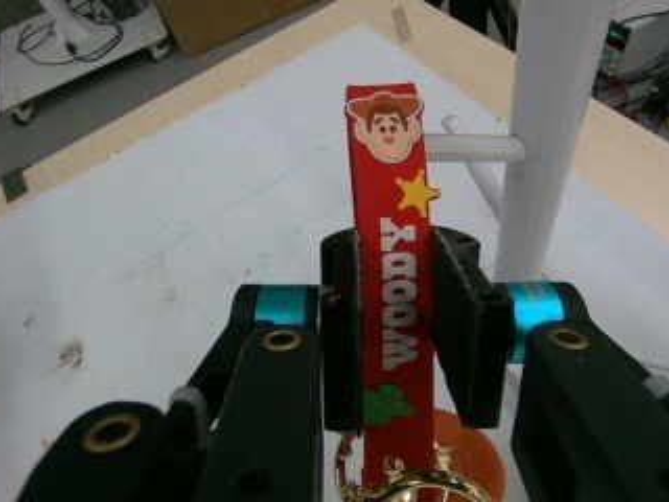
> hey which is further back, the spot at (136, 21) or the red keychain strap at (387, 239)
The spot at (136, 21).
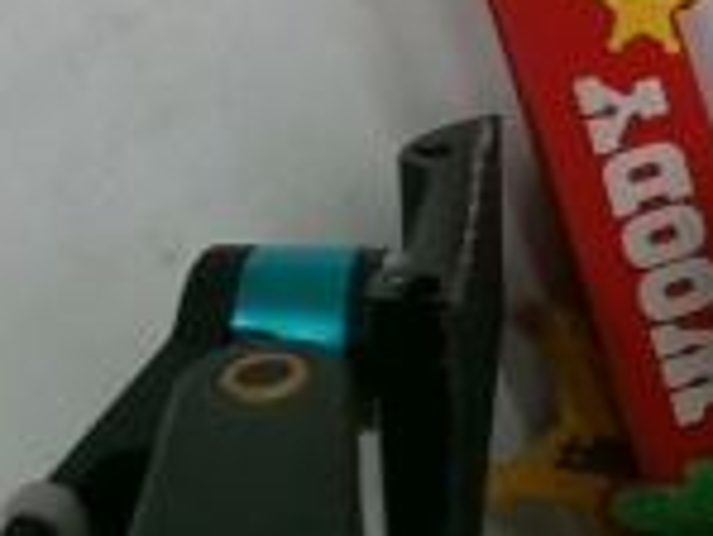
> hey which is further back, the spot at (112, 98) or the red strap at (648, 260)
The spot at (112, 98).
